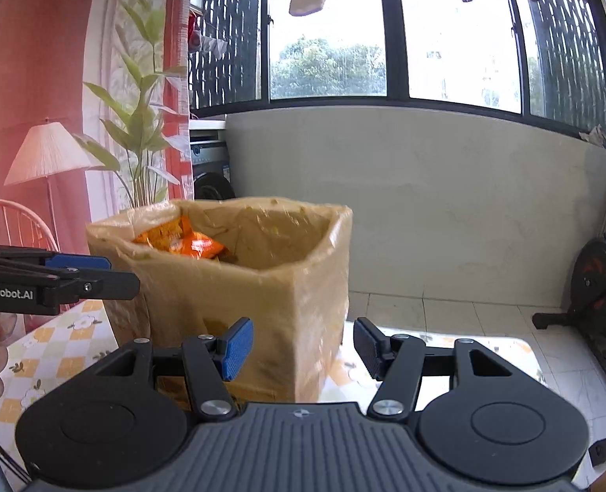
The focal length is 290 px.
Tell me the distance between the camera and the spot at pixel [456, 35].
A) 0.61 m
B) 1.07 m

B

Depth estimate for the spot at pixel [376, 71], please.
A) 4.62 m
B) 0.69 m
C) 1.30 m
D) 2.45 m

C

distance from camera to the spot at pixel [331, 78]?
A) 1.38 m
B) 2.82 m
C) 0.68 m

A

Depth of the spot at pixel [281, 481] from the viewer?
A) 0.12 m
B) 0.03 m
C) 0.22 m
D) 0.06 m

B

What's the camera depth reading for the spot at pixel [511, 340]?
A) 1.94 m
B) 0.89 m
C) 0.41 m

C

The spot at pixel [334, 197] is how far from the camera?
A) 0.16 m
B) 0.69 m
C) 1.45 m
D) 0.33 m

C

